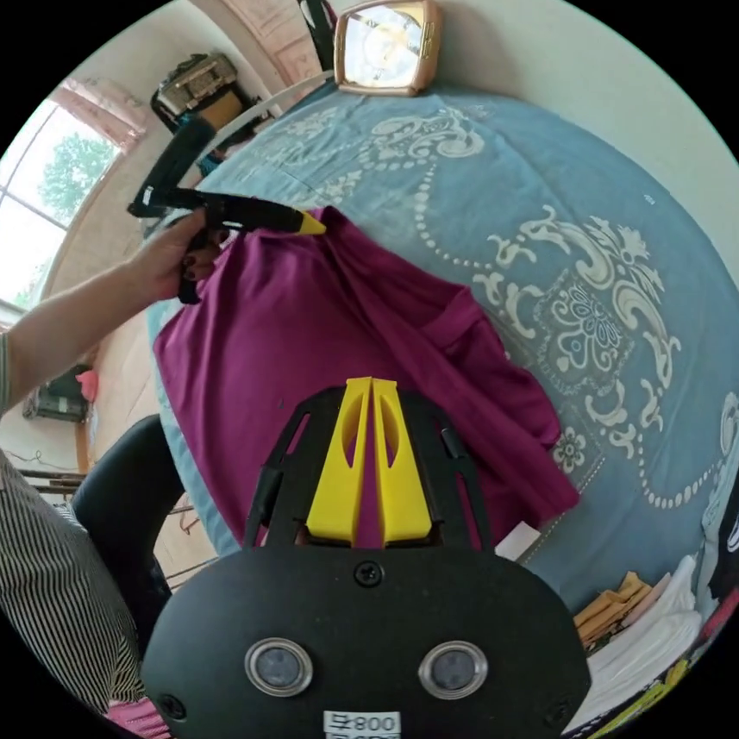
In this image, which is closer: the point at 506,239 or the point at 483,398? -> the point at 483,398
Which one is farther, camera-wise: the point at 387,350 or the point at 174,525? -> the point at 174,525
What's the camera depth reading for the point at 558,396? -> ~24.2cm
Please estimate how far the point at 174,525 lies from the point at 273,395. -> ~235.2cm
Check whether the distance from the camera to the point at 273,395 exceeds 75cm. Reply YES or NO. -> NO
